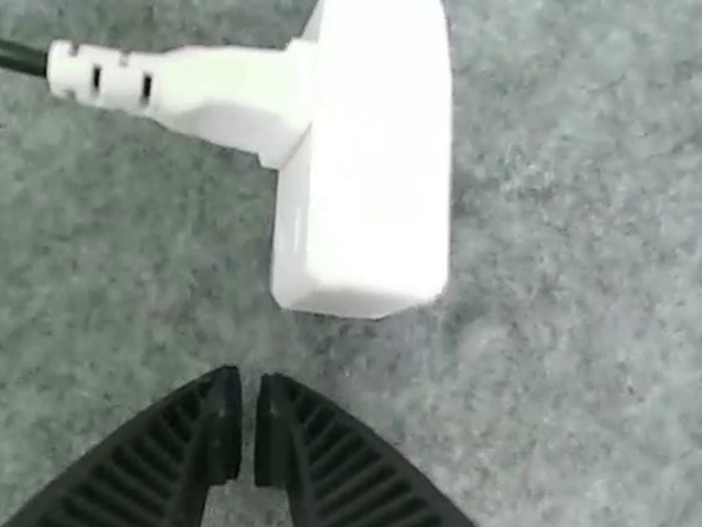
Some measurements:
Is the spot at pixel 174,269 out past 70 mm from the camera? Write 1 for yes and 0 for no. 1
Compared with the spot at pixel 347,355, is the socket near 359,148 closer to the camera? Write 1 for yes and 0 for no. 1
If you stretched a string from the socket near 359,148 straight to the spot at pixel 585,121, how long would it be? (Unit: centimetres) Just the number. 6.3
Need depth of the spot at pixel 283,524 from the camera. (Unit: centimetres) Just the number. 12.5
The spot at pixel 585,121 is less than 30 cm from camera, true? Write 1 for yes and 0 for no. 1
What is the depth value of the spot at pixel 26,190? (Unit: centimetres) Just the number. 11.8
